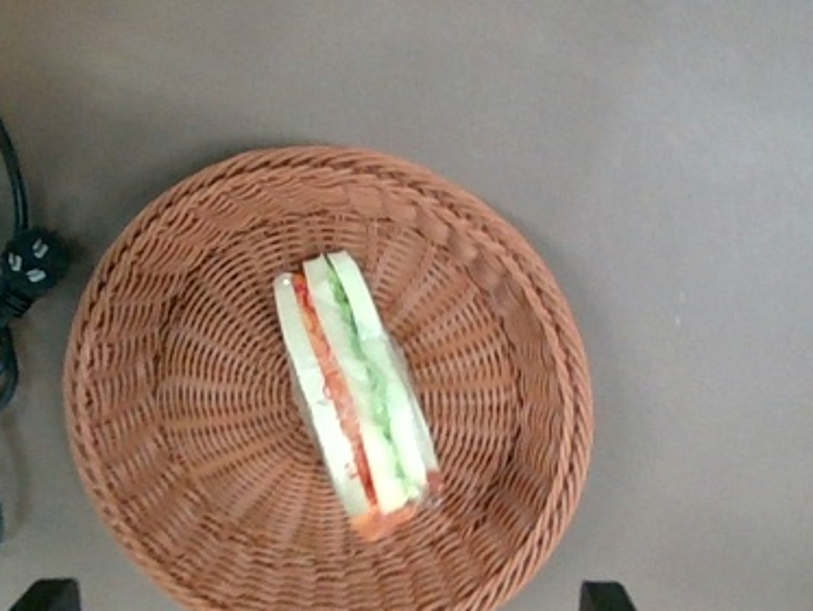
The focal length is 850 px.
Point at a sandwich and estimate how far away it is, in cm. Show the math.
Position in the image: (354, 382)
Edge pixels: (303, 262), (405, 517)
Size in pixels = √((405 − 303)² + (517 − 262)²) = 275 px
Physical size ≈ 14.9 cm
Depth = focal length × physical size ÷ size in pixels = 850 × 14.9 ÷ 275 = 46.1 cm
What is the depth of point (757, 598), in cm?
52.0
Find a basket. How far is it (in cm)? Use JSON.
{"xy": [192, 448], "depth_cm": 51.8}
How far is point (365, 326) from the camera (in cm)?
44.0
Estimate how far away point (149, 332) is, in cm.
49.8
